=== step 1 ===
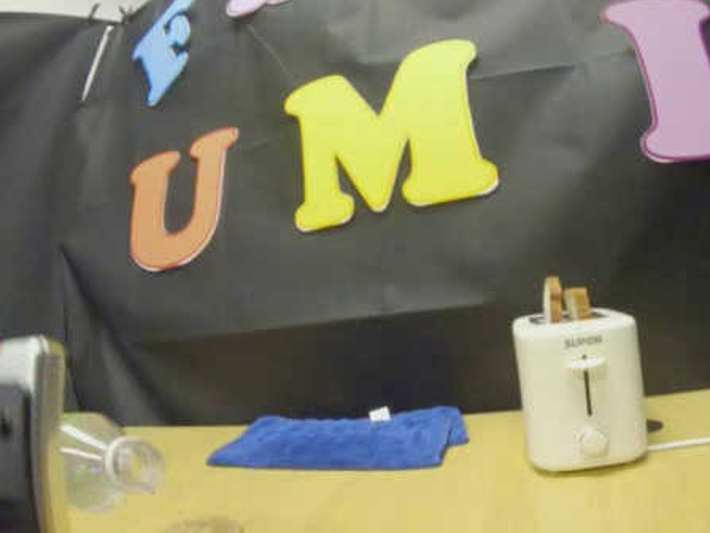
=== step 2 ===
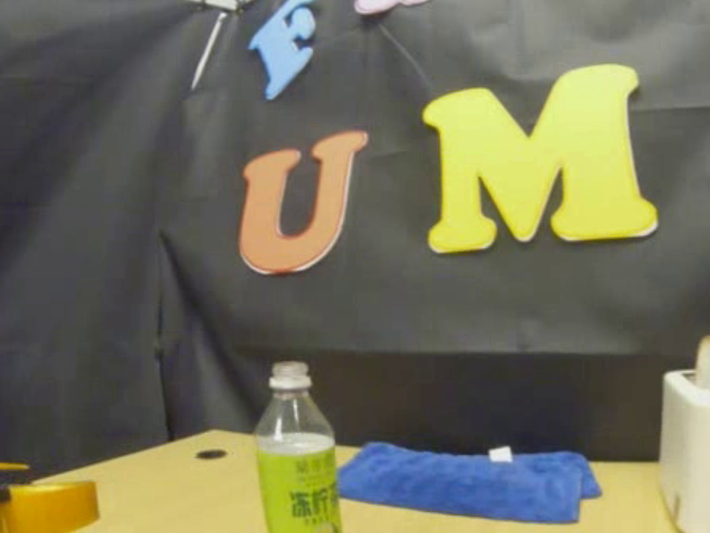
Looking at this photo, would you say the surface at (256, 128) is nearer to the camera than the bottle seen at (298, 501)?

nope

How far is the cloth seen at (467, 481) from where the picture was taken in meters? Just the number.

0.587

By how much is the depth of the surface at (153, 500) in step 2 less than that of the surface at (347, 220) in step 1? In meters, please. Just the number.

0.293

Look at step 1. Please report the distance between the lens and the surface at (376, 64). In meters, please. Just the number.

0.927

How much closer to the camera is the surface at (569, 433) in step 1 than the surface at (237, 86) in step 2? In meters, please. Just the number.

1.028

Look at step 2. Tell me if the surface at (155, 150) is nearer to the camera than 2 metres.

yep

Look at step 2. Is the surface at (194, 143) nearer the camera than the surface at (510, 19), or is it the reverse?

surface at (510, 19)

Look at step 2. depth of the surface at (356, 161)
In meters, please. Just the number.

1.071

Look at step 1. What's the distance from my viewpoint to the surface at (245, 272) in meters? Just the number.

1.031

